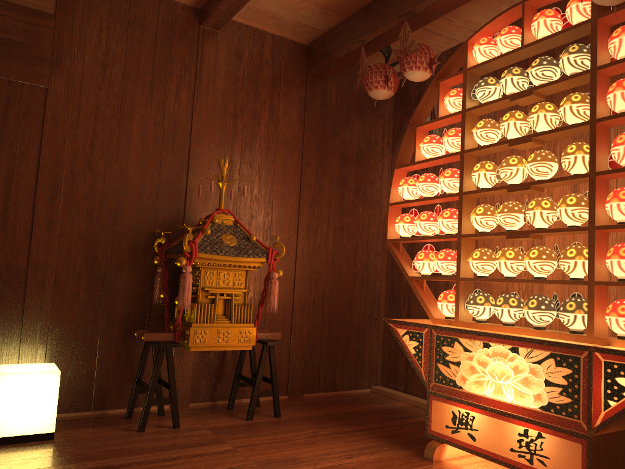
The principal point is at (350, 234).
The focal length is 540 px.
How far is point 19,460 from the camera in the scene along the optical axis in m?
2.24

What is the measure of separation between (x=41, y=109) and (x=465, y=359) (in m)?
2.60

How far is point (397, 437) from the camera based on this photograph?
2.88 metres

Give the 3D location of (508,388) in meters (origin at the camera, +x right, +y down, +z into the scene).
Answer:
(0.67, 0.65, 2.28)

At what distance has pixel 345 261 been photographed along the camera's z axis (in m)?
4.04

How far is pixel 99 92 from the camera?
3.13 meters

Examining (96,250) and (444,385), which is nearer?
(444,385)

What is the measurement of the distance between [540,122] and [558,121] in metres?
0.09

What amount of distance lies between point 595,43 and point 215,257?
2.08 m

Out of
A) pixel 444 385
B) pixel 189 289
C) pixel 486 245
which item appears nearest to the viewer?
pixel 444 385

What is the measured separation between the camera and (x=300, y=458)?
245 cm

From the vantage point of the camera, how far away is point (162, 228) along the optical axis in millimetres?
3296

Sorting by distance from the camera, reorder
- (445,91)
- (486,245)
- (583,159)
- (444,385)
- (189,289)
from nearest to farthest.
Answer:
(583,159), (444,385), (189,289), (445,91), (486,245)

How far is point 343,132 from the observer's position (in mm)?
4087

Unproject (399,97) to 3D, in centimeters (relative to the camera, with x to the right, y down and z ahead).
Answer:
(40, -110, 434)

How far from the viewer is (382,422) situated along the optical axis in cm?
318

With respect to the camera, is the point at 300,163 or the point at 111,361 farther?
the point at 300,163

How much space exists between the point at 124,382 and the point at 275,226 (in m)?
1.35

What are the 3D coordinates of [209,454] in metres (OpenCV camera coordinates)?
(-0.64, 1.00, 2.45)

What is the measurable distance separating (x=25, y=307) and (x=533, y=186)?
2.66m

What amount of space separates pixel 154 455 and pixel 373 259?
222 centimetres

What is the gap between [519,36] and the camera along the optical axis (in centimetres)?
263

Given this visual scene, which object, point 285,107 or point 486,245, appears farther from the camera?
point 285,107
